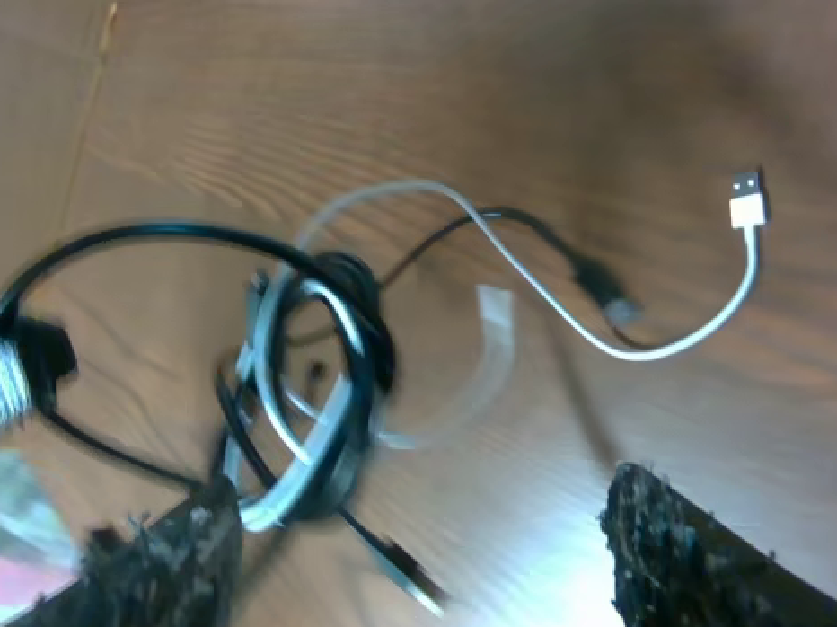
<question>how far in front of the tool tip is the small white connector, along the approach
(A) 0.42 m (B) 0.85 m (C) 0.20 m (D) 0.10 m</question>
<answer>C</answer>
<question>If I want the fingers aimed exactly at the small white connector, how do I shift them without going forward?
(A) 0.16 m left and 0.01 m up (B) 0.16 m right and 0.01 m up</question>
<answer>B</answer>
